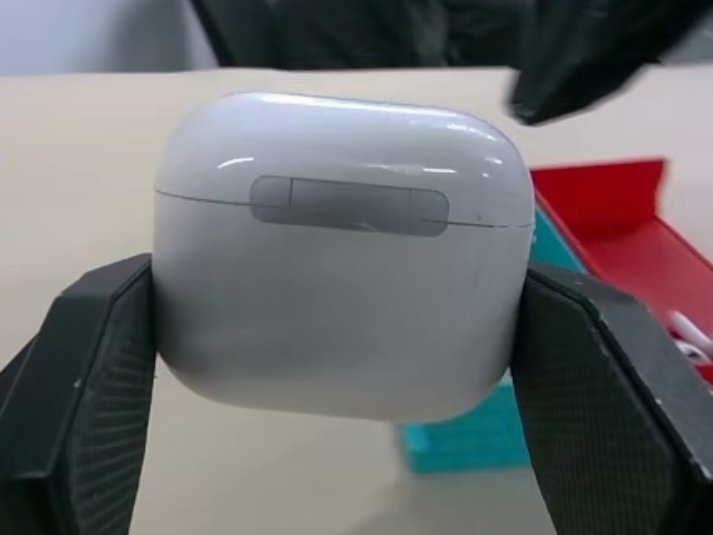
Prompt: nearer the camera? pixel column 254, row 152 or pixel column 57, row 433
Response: pixel column 57, row 433

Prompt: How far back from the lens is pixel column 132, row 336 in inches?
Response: 3.3 inches

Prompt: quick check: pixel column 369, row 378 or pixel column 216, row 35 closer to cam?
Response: pixel column 369, row 378

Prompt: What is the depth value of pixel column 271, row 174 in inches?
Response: 3.3 inches

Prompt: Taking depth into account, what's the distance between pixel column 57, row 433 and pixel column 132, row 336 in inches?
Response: 1.0 inches

